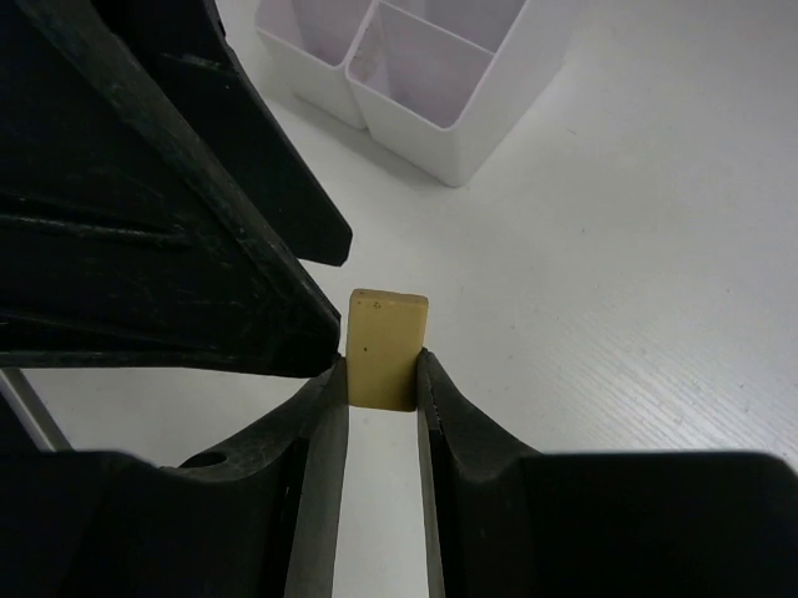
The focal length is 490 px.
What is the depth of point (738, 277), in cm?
30.9
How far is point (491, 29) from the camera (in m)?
0.341
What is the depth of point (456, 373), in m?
0.324
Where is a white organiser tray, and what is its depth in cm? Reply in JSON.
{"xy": [439, 75], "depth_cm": 33.9}
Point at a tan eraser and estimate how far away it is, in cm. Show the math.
Location: (387, 320)
Endpoints: (376, 407), (390, 293)
Size in the image = √((390 − 376)² + (407 − 293)²) = 115 px
True size ≈ 3.3 cm
Distance = focal length × true size / size in the image = 490 × 3.3 / 115 = 14.1 cm
